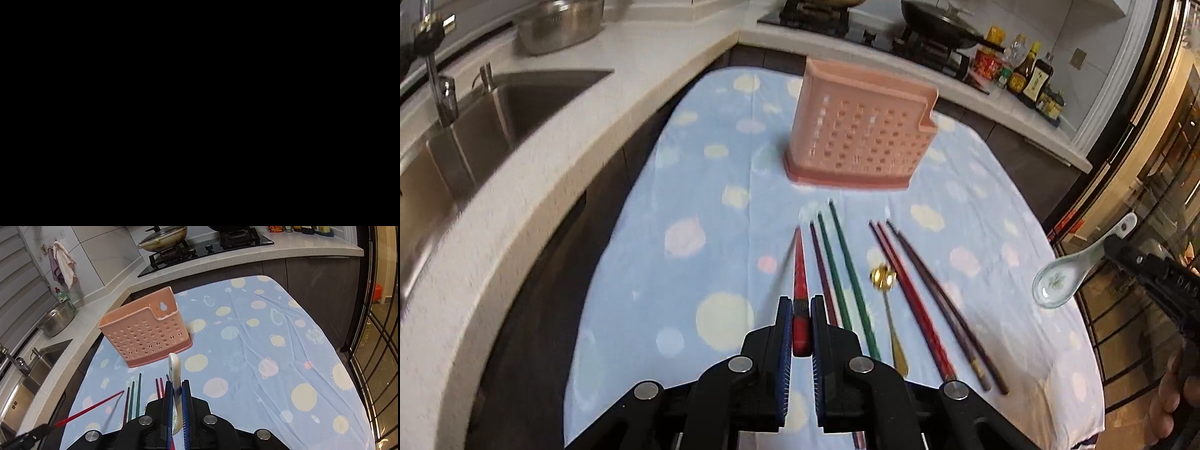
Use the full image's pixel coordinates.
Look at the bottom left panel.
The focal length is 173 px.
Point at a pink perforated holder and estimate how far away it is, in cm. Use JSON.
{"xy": [146, 330], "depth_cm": 38.0}
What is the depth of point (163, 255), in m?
0.985
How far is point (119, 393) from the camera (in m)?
0.399
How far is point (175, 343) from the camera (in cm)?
41.8
